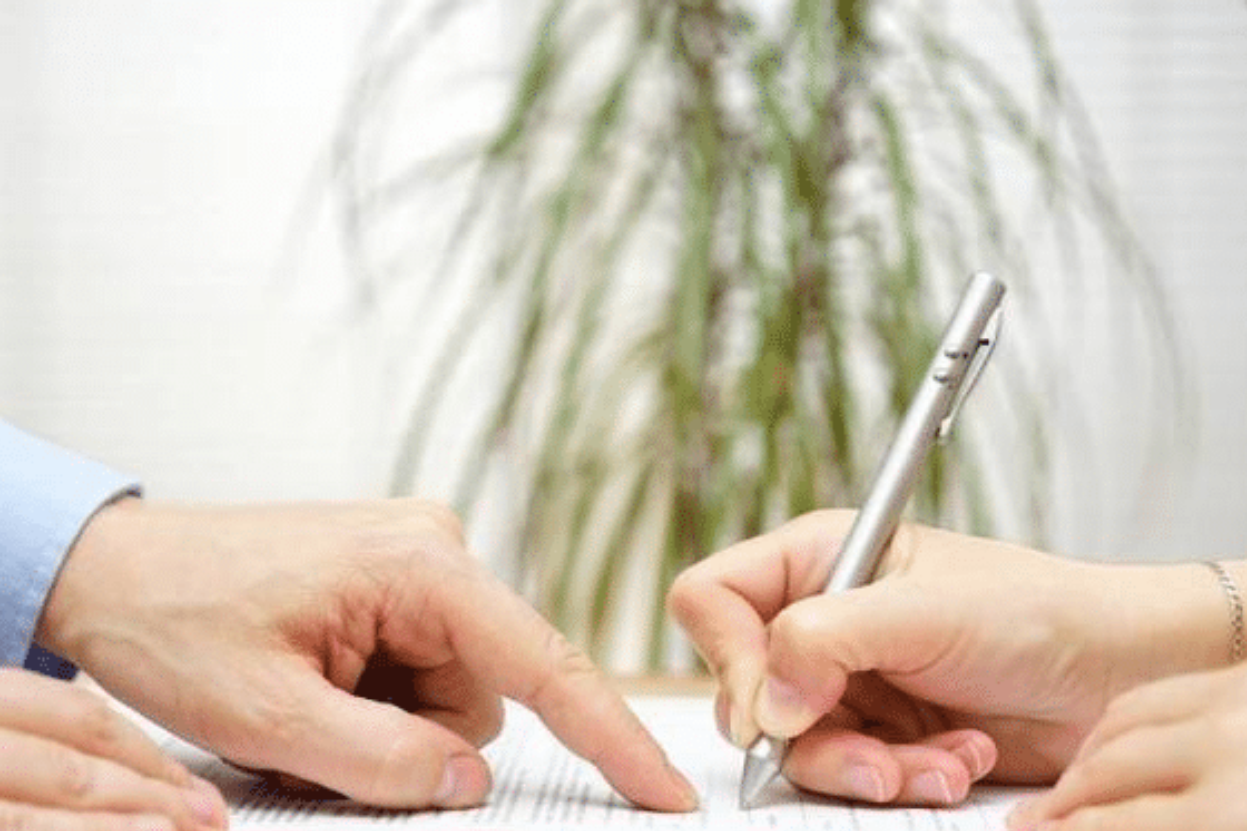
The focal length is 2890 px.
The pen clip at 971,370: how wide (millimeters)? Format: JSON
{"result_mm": 4}
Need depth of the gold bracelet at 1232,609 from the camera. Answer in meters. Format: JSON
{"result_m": 0.702}
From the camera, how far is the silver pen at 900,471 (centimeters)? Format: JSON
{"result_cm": 69.4}
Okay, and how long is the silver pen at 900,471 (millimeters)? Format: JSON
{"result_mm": 140}
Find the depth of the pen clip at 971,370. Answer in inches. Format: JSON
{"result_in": 27.7}
